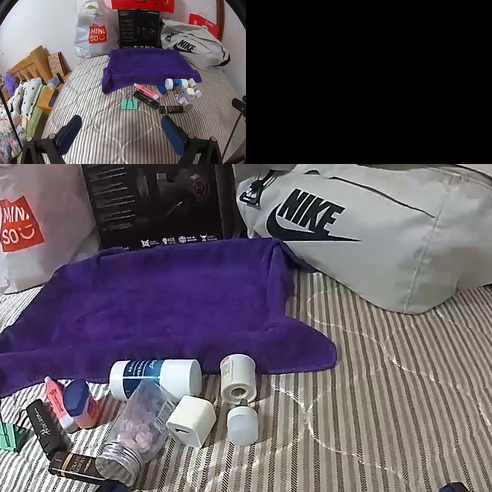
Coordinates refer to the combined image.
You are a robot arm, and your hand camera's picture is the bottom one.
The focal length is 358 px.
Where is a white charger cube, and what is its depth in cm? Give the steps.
Position in the image: (191, 422)
Opposite edges: (174, 409), (210, 431)
Size in pixels = sqrt((210 - 174)^2 + (431 - 409)^2) = 42 px
True size ≈ 3.2 cm
Depth = focal length * true size / size in pixels = 358 * 3.2 / 42 = 27.3 cm
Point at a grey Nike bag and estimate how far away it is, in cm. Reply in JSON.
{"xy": [392, 218], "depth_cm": 30.6}
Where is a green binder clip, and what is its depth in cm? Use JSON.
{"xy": [7, 435], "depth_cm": 26.0}
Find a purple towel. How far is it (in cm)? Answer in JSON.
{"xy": [159, 312], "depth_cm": 38.8}
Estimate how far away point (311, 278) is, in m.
0.43
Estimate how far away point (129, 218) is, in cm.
47.4
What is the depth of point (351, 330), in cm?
35.6
